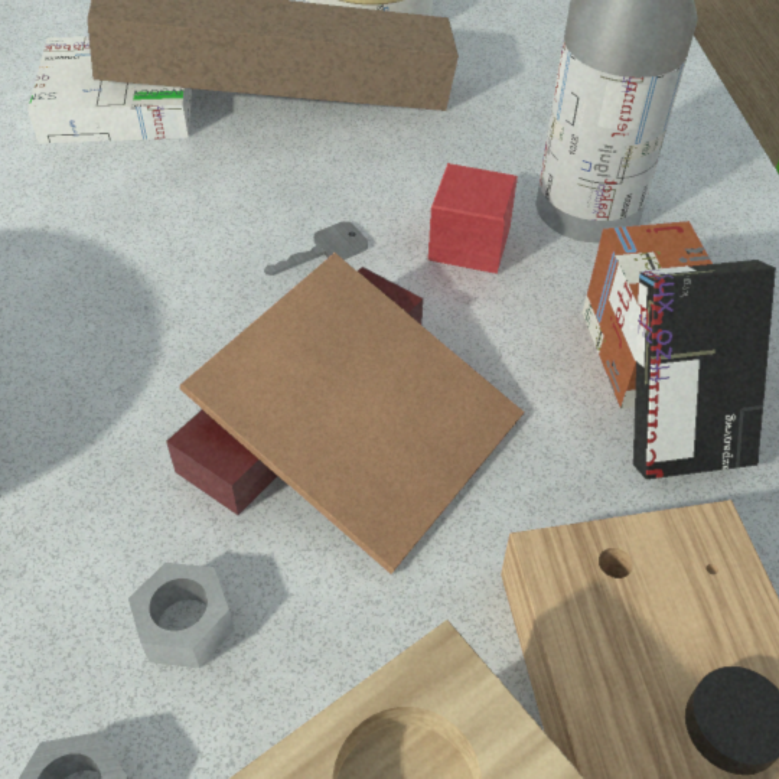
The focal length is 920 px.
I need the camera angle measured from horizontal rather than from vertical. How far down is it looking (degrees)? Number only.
50
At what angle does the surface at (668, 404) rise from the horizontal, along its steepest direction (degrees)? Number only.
61
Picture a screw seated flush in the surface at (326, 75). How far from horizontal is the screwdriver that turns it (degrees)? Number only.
0
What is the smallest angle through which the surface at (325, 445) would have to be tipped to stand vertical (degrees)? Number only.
71
